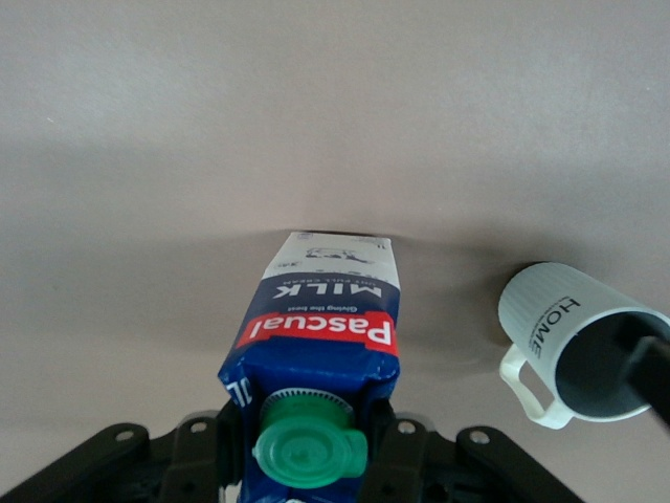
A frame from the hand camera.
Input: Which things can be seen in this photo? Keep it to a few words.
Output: Milk carton, white mug, black gripper
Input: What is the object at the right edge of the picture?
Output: It is a white mug with a dark inside.
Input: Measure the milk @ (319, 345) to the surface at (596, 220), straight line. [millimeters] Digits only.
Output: 286
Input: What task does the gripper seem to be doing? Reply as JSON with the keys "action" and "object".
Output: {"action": "grasping", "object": "milk carton"}
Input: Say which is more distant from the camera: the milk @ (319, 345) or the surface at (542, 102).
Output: surface at (542, 102)
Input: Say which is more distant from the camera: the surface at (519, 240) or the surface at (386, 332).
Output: surface at (519, 240)
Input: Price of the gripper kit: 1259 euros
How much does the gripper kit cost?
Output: The gripper kit costs 1259 euros.
